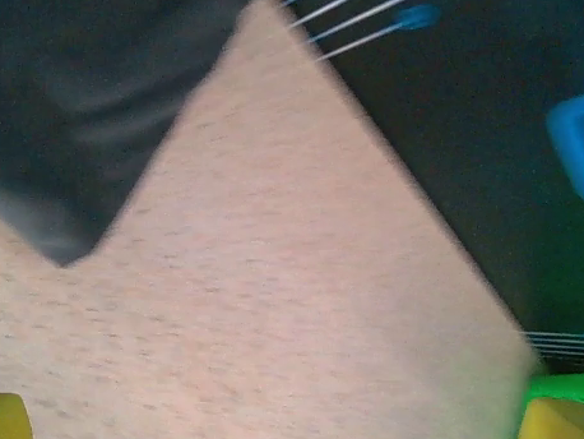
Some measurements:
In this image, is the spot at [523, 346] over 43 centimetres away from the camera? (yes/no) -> yes
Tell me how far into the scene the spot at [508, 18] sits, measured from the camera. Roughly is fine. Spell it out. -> thirty-five centimetres
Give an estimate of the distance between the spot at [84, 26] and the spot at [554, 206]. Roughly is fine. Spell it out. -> forty-three centimetres
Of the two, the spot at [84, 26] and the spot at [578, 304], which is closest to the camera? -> the spot at [84, 26]
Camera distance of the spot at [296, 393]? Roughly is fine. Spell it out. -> thirty-seven centimetres
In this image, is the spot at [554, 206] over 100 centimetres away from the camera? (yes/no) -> no
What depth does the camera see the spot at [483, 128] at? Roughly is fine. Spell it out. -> forty-three centimetres
